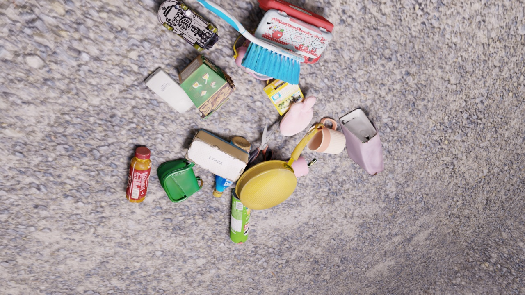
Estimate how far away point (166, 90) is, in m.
0.953
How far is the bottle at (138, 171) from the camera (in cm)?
106.7
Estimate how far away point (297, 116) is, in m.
1.098
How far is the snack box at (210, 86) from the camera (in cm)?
93.7
